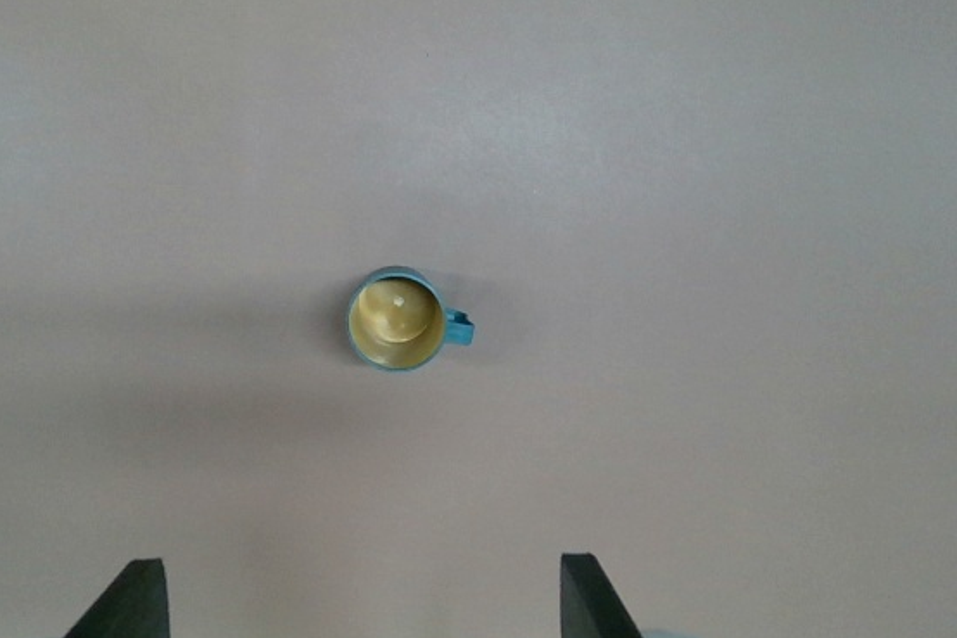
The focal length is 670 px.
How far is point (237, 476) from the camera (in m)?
0.665
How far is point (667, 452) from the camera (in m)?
0.659
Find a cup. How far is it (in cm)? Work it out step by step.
Position in the image: (401, 322)
Endpoints: (368, 363), (436, 291)
Size in the image = sqrt((436 - 368)^2 + (363 - 291)^2) = 99 px
Physical size: about 9.1 cm
Depth = focal length * physical size / size in the image = 670 * 9.1 / 99 = 61.6 cm
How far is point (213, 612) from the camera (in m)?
0.693
